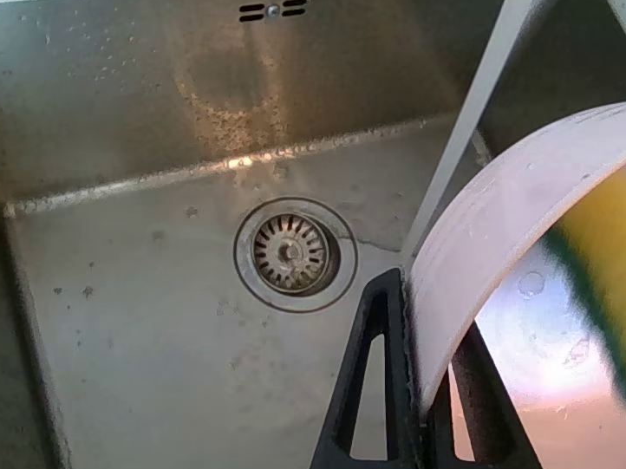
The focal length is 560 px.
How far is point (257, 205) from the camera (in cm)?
53.8
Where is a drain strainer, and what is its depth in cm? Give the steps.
Location: (293, 244)
Opposite edges: (235, 254), (356, 254)
Apparent size = 356 − 235 = 121 px
True size ≈ 11.5 cm
Distance from the camera = focal length × true size ÷ apparent size = 560 × 11.5 ÷ 121 = 53.2 cm
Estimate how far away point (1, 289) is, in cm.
44.2
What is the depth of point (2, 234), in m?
0.477
